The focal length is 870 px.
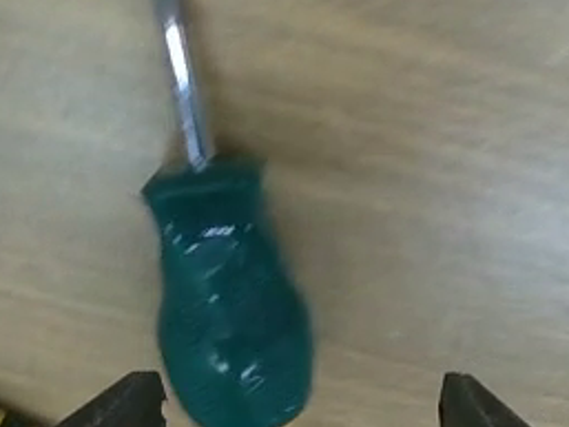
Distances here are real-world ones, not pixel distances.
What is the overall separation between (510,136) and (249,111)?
2.24 inches

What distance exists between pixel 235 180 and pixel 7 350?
0.081m

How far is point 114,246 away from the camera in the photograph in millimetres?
202

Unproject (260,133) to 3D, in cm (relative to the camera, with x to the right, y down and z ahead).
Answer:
(-0.5, -1.7, 19.0)

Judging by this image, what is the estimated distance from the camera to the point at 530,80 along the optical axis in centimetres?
18.4

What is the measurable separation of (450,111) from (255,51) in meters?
0.043

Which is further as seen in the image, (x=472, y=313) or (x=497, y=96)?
(x=472, y=313)

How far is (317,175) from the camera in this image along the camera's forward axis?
19.4cm

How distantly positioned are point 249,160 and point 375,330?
2.06 inches

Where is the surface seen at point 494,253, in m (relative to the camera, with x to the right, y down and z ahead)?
(0.049, 0.009, 0.199)

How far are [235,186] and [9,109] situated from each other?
0.180ft

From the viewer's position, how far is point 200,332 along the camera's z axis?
0.173 m

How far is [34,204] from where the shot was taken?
0.199 m

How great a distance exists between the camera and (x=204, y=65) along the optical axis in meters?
0.185

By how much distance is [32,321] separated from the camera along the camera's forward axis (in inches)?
8.28

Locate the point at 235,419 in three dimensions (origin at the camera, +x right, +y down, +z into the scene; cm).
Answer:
(-1.0, 4.3, 17.9)

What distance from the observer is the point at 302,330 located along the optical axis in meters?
0.180

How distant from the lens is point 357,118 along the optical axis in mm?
188

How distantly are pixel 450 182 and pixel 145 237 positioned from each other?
0.070 m

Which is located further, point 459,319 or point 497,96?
point 459,319
